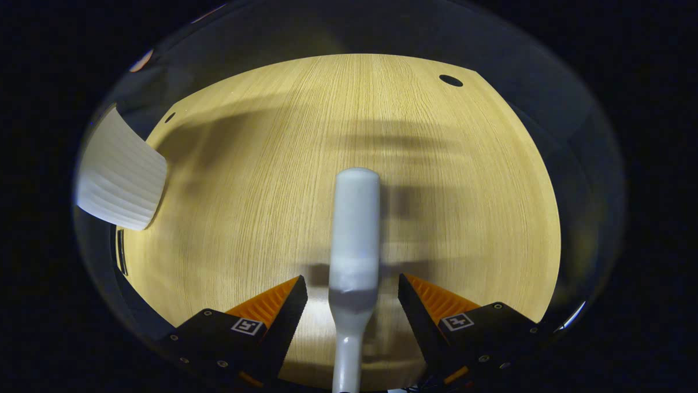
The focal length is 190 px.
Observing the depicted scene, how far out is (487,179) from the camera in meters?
0.17

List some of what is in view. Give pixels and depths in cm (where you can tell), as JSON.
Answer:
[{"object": "small broom", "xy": [355, 233]}, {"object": "wooden desktop", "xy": [252, 192], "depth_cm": 18.5}]

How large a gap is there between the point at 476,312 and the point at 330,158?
0.20 meters

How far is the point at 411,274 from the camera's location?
145mm

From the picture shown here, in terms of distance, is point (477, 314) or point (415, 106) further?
point (415, 106)

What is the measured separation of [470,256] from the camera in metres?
0.14

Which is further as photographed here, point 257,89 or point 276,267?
point 257,89

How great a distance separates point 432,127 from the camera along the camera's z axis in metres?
0.20

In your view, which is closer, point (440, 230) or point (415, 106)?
point (440, 230)

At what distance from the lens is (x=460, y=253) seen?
0.478 ft

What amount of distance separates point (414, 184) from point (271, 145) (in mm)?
173

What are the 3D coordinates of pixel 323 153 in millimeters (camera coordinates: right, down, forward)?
(-28, -54, 196)

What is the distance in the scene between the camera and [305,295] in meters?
0.13

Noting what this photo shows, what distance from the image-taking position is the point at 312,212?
0.17 meters

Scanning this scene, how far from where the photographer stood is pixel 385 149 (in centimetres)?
19.2

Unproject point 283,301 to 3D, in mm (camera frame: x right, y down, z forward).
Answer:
(-42, 77, 96)

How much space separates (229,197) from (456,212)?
0.25m

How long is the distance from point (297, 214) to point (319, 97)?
0.20m
